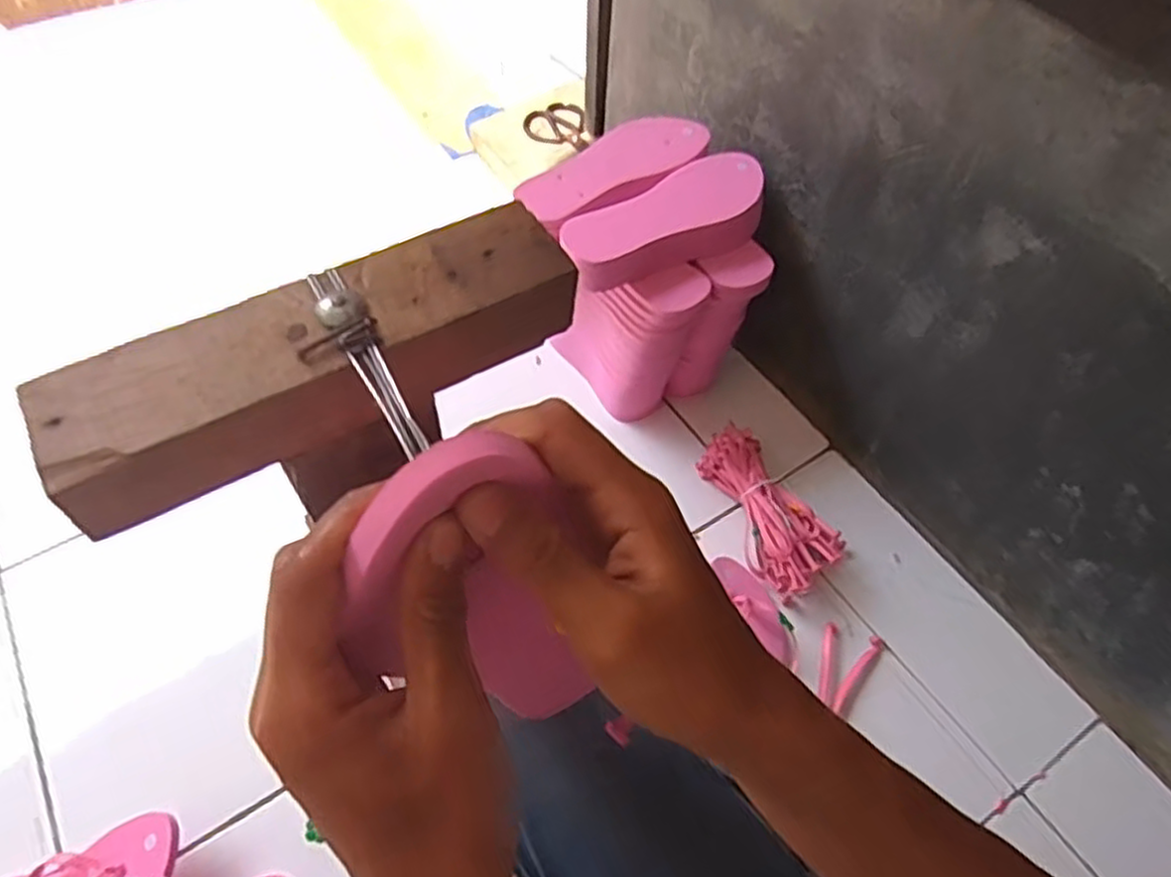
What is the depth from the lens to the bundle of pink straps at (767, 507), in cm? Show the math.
Edges: (708, 444), (821, 571)
True span parallel to the image plane ≈ 20.1 cm
Span in pixels = √((821 - 708)² + (571 - 444)²) = 170 px
Focal length ≈ 730 px
Distance = focal length × true span / span in pixels = 730 × 20.1 / 170 = 86.3 cm
